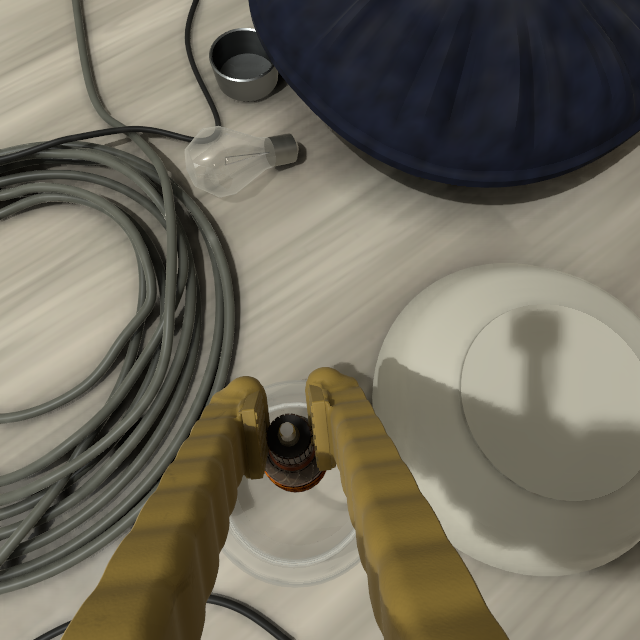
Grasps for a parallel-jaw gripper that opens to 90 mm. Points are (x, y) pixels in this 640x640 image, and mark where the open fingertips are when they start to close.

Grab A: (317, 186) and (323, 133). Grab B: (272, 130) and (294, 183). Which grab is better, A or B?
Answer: B

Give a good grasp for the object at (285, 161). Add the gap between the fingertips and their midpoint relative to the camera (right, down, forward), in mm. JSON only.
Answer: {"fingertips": [[249, 158], [310, 153]], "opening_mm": 57, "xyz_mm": [-38, -155, 418]}

